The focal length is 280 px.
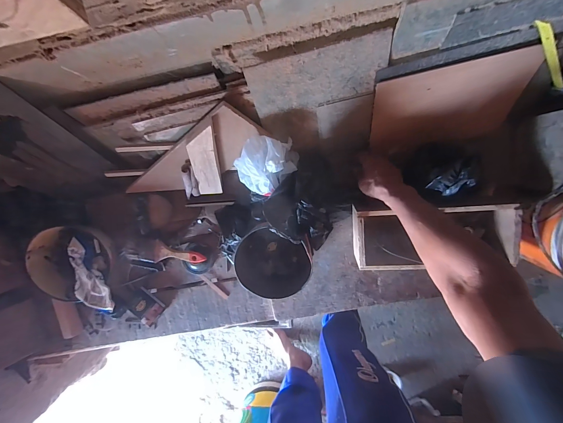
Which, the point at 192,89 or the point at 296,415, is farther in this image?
the point at 296,415

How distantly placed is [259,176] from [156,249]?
1.103ft

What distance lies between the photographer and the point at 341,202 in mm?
634

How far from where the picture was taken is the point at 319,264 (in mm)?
688

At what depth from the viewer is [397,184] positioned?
0.519 meters

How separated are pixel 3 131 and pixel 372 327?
126.4cm

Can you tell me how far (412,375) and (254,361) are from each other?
0.681 m

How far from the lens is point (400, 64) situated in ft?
1.526

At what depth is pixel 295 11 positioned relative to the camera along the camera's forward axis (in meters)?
0.365

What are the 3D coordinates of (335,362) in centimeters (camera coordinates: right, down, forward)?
(12.5, 34.8, 64.7)

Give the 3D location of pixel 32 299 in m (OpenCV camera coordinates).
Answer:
(-0.698, 0.246, 0.786)

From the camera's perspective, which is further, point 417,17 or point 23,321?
point 23,321

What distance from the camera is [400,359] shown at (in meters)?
1.194

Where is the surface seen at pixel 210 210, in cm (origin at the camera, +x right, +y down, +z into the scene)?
(-17.7, -0.3, 70.0)

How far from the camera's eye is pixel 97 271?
64.2cm

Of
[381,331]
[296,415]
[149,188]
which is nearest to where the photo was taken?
[149,188]

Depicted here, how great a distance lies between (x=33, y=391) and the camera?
0.797 meters

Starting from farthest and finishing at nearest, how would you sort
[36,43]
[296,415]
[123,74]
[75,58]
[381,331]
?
[381,331], [296,415], [123,74], [75,58], [36,43]

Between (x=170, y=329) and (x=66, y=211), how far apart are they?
1.314ft

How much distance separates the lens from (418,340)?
3.746 feet

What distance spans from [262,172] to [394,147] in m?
0.341

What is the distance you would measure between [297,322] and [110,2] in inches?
46.35

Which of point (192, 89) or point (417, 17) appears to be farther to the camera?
point (192, 89)
